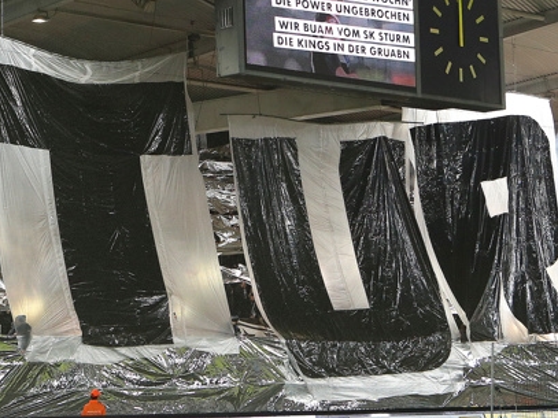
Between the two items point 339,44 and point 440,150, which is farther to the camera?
point 440,150

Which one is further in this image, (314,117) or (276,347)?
(314,117)

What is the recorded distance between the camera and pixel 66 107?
2030 cm

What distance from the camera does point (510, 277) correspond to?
26136mm

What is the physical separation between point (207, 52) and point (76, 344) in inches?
406

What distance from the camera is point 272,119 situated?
24.4 meters

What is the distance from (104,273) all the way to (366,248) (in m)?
6.49

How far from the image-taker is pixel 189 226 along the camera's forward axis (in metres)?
21.6

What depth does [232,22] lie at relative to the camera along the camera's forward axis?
1942 centimetres

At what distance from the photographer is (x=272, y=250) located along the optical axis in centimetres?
2376

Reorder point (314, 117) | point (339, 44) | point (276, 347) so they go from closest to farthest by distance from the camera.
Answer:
point (339, 44) < point (276, 347) < point (314, 117)

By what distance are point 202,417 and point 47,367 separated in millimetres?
2627

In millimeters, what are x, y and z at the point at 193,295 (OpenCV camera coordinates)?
(-1292, 1311, 21337)

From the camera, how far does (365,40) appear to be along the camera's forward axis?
68.2ft

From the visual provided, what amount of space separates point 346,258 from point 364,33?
17.1 ft

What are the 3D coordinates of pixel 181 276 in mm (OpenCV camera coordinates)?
(-1473, 1017, 21247)

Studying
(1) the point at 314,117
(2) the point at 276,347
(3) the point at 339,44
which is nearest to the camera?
(3) the point at 339,44

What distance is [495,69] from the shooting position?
73.8 feet

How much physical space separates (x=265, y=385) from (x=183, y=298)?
3.66 meters

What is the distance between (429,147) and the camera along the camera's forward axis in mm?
26373

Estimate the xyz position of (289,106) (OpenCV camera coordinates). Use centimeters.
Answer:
(22, -207, 2835)

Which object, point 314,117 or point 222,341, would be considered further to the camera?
point 314,117

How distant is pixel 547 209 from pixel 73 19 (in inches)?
376
